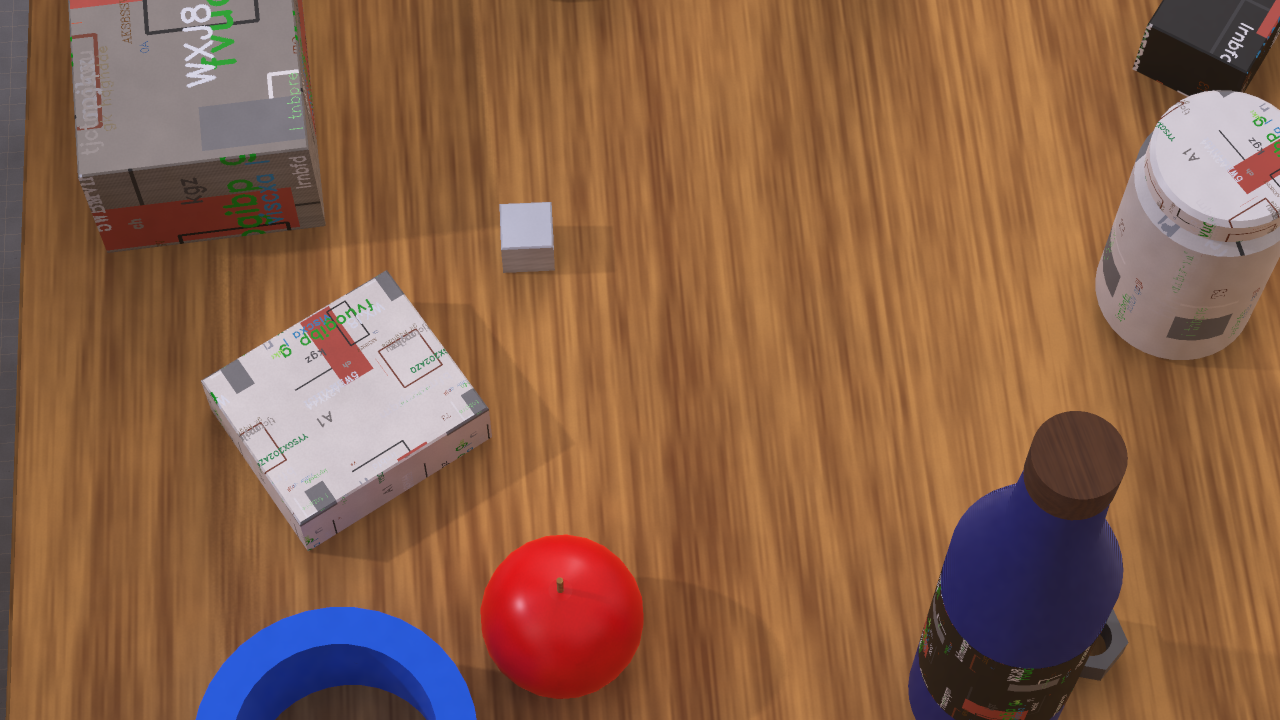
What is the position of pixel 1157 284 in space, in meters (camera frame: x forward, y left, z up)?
(1.004, -0.205, 0.030)

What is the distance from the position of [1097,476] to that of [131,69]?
46.1cm

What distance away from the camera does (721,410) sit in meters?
1.047

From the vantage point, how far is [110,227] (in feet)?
3.471

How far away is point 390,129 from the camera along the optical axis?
1.105m

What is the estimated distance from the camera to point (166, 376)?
3.453 ft

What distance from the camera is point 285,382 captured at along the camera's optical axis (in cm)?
101.9

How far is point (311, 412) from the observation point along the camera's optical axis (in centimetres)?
101.3

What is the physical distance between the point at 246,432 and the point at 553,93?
215 millimetres

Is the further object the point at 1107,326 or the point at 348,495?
the point at 1107,326

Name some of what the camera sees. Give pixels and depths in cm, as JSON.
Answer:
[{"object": "jar", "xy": [1195, 227], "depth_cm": 96.1}, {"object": "box", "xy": [347, 409], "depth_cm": 101.4}]

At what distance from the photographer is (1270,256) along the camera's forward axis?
3.225 ft

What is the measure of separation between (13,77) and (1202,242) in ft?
3.610

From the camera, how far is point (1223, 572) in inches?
40.04

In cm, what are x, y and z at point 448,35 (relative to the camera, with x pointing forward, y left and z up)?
(112.6, 8.5, 14.4)

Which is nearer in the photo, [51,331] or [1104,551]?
[1104,551]

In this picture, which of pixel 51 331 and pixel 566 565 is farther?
pixel 51 331

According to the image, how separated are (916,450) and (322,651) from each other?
258 millimetres
